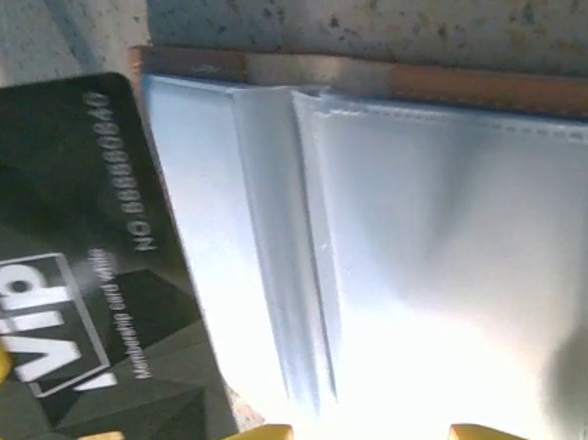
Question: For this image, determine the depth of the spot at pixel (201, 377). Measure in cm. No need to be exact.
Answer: 12 centimeters.

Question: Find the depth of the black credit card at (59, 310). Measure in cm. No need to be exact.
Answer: 11 centimeters.

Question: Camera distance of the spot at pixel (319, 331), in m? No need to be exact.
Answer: 0.13 meters.

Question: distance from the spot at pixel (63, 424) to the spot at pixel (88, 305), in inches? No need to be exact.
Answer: 1 inch.

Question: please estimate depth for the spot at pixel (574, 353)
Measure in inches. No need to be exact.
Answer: 3 inches.

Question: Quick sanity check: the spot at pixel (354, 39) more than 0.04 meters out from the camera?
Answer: Yes.

